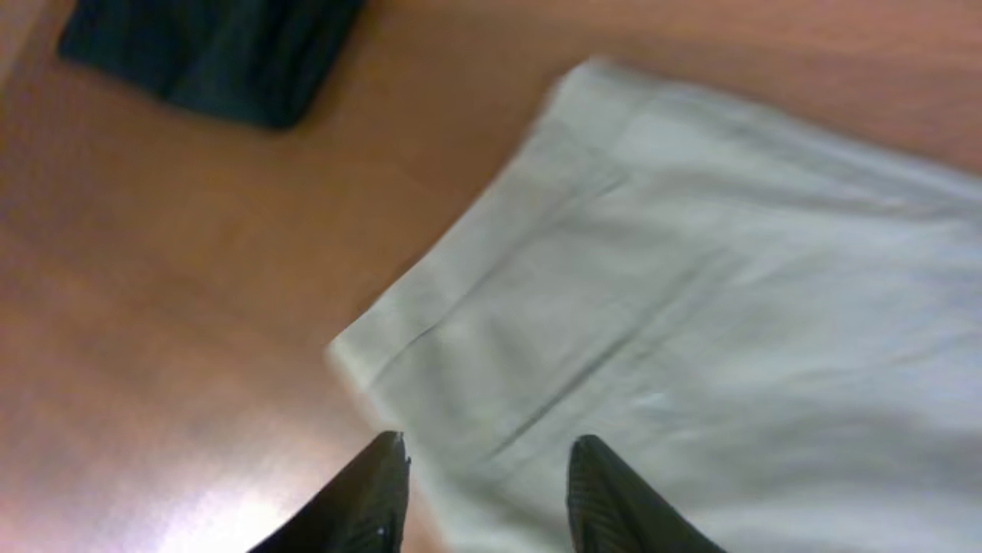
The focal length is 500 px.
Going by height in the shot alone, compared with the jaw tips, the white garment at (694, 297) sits higher.
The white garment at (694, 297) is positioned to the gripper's right.
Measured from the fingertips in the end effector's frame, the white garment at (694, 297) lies 0.096 m to the right, 0.034 m down and 0.135 m forward.
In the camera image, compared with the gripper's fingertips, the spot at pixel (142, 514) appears lower.
